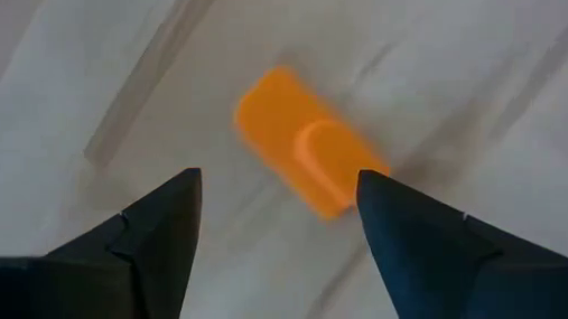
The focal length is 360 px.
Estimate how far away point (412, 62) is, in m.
0.136
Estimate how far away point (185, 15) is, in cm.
13.8
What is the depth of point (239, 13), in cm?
13.7
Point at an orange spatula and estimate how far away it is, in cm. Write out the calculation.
Location: (309, 143)
Opposite edges: (278, 173), (335, 113)
Size in the image = sqrt((335 - 278)^2 + (173 - 113)^2) = 83 px
Real size ≈ 3.1 cm
Distance = focal length * real size / size in the image = 360 * 3.1 / 83 = 13.4 cm
